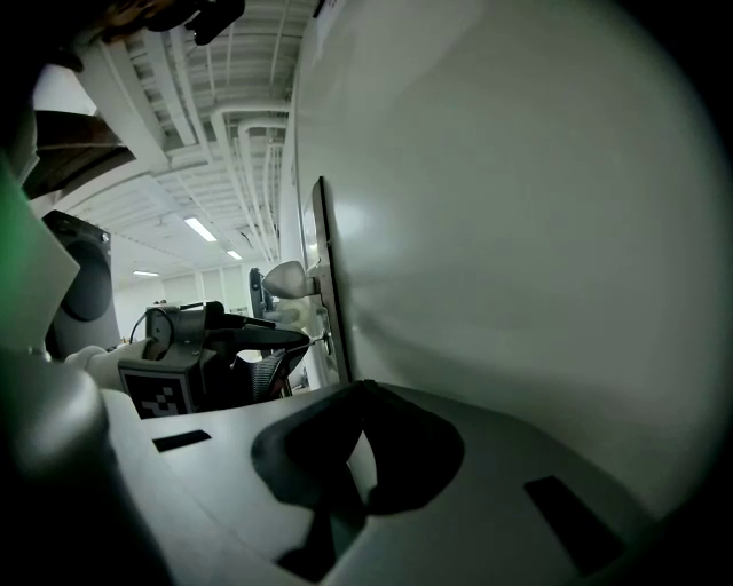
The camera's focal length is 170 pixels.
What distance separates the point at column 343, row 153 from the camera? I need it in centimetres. 12.6
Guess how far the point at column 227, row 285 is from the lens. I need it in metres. 4.562
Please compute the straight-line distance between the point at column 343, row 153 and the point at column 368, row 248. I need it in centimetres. 9.5
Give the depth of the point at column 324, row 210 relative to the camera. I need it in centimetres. 18.5
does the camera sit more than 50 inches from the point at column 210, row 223 yes
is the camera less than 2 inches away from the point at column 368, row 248 no
